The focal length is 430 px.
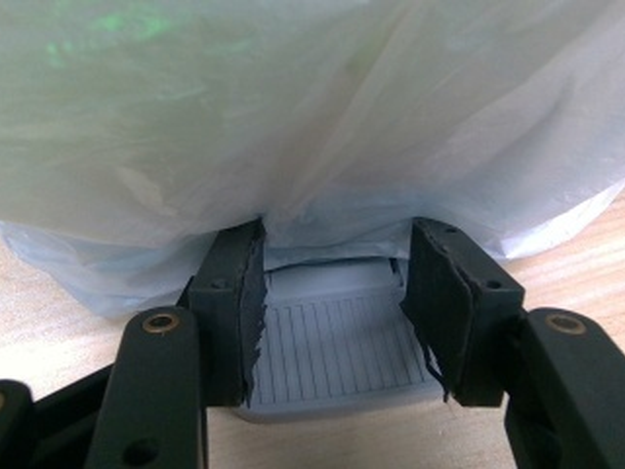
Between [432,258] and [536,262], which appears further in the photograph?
[536,262]

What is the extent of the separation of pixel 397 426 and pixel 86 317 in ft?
0.274

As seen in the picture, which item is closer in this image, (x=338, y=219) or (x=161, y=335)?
(x=161, y=335)

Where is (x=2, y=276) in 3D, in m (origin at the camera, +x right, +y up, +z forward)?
(-0.094, -0.013, 0.126)

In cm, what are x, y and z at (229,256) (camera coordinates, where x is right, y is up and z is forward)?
(-1.7, -0.4, 8.4)

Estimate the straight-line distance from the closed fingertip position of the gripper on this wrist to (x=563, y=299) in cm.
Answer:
7.2

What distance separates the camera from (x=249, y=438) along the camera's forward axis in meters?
0.095

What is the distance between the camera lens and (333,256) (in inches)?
4.46

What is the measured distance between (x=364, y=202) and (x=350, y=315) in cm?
2.9

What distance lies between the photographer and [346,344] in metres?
0.100

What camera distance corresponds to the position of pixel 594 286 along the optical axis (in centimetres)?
13.4

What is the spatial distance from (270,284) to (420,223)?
0.136ft

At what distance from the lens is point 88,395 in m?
0.065

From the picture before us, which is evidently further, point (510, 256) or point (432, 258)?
point (510, 256)

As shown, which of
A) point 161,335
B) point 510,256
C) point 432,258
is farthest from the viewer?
point 510,256

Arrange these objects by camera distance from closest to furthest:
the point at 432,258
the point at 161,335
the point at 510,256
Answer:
the point at 161,335 → the point at 432,258 → the point at 510,256

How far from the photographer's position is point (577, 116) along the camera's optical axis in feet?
0.265

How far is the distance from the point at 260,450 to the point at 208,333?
4.3 cm

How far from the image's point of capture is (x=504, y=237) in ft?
0.369

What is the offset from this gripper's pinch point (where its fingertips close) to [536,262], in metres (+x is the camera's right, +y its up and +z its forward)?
(0.061, -0.001, 0.016)

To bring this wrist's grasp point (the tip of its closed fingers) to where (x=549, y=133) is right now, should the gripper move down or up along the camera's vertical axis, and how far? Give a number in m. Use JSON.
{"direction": "up", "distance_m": 0.027}

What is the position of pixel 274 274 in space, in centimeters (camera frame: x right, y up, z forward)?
(-1.0, -1.1, 11.4)

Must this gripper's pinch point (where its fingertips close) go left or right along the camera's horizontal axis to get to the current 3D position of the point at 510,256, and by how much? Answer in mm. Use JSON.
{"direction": "right", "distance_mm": 48}

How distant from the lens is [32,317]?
0.119 m

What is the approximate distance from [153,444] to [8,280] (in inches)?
4.24

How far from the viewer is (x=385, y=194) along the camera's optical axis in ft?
0.314
